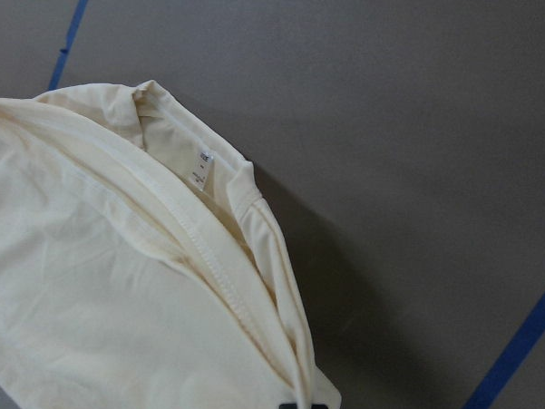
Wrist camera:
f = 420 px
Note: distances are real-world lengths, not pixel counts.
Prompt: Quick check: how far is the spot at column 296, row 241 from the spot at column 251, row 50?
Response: 13 centimeters

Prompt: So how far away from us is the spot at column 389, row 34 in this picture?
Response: 25 centimeters

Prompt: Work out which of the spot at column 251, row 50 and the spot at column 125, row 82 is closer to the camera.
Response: the spot at column 251, row 50

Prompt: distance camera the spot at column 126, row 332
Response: 30 centimeters

